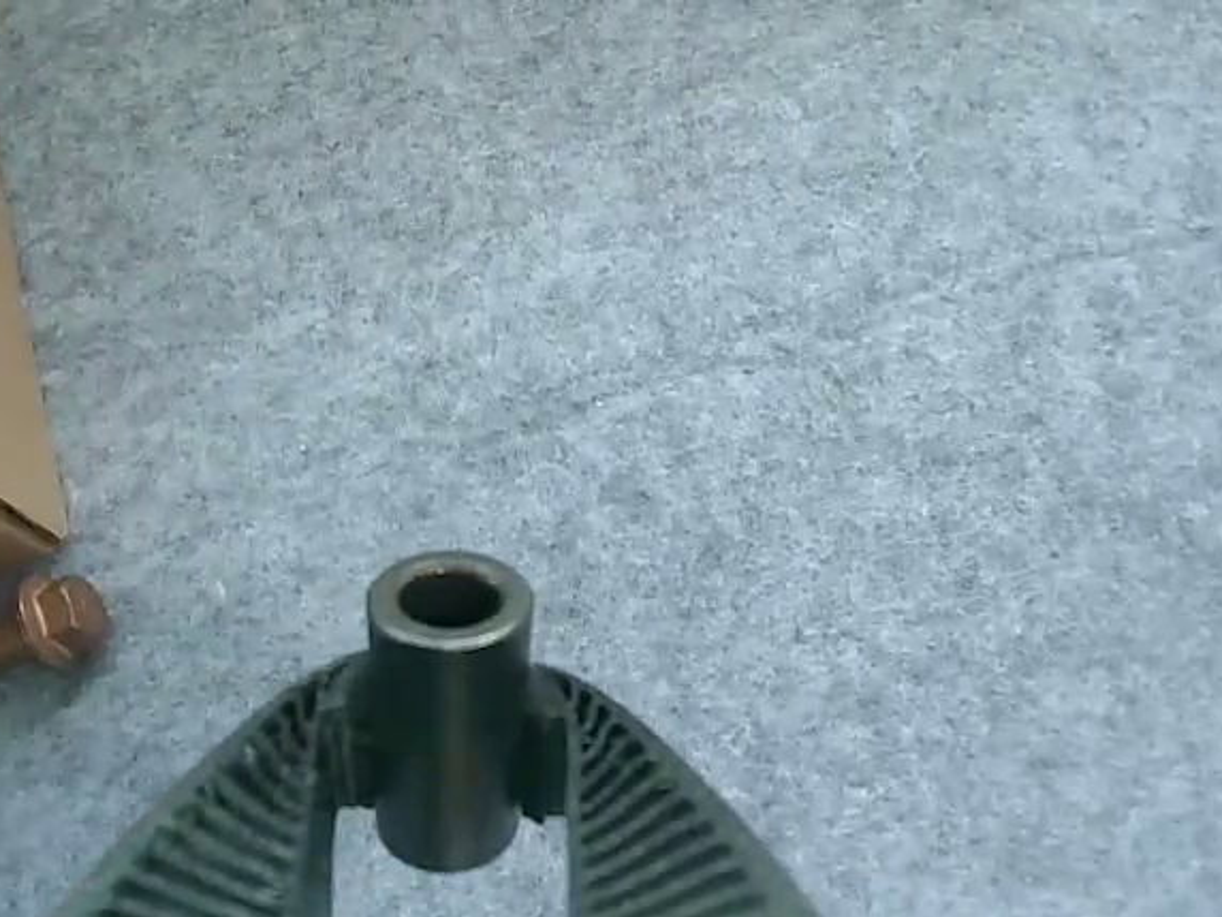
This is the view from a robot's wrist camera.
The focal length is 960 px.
The actual distance between the black sleeve at <445, 729> and the loose bolt at <52, 620> is close to 4.6 inches.
The true width of the black sleeve at <445, 729> is 0.7 inches.
From one end to the other, the black sleeve at <445, 729> is roughly 1.6 inches.
Looking through the camera, the loose bolt at <52, 620> is about 7.5 inches away.
